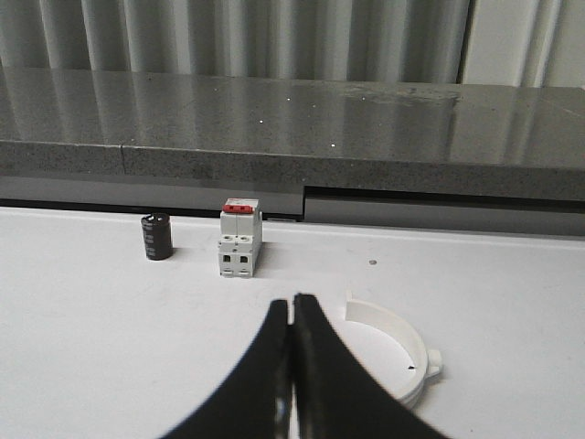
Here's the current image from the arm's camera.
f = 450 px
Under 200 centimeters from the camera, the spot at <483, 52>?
yes
